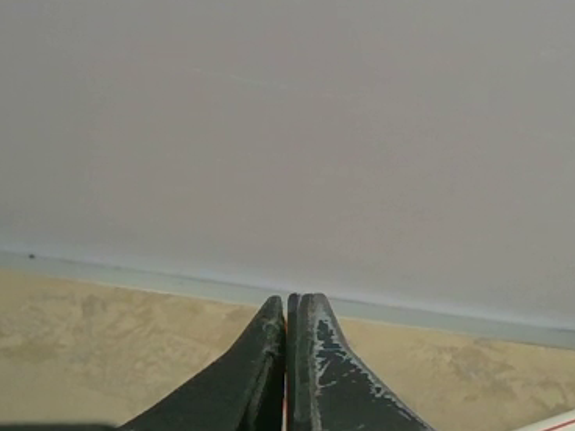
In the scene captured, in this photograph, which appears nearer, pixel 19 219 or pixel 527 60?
pixel 527 60

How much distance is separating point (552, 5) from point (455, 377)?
12.91 inches

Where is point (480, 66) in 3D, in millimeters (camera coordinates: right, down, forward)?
(137, -106, 465)

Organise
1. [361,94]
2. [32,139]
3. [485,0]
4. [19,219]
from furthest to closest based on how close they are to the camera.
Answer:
[19,219] > [32,139] > [361,94] > [485,0]

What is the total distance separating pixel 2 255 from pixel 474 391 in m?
0.44

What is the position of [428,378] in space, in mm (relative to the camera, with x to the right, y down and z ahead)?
(126, 144, 589)

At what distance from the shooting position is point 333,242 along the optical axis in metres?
0.60

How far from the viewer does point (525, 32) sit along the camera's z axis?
17.52 inches

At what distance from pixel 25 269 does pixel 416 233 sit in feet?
1.14

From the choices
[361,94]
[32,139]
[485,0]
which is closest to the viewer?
[485,0]

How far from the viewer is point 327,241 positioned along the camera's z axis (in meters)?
0.60

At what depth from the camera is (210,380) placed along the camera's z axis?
9.6cm

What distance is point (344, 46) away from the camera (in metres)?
0.46

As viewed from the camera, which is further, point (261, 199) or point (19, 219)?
point (19, 219)

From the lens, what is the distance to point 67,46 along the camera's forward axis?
0.48 m

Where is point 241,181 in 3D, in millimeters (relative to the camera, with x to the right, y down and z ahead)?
(-37, -28, 556)

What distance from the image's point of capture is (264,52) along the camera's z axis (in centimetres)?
47.3

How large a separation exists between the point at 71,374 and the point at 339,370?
1.611 feet

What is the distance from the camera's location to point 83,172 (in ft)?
1.85

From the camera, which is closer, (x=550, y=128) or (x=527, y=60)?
(x=527, y=60)

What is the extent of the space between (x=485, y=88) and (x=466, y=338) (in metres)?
0.26

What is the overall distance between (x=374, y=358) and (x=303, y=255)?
11.1cm

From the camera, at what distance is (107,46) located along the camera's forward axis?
481mm
